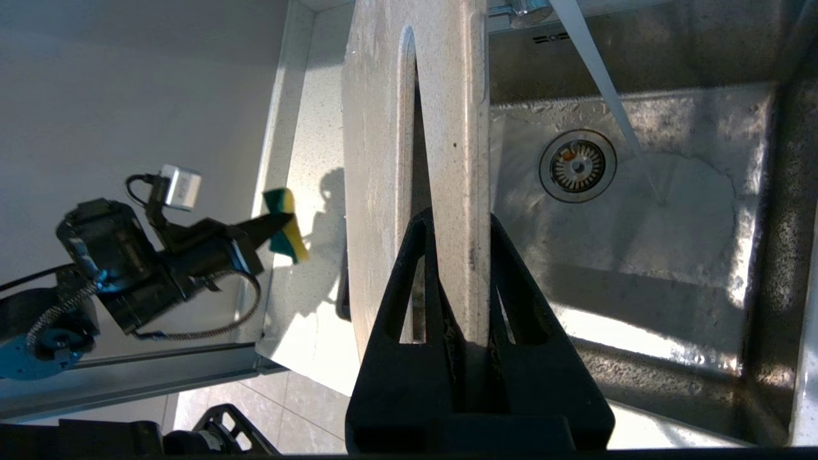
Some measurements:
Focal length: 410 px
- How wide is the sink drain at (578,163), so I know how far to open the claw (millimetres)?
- about 112 millimetres
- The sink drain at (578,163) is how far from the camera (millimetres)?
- about 637 millimetres
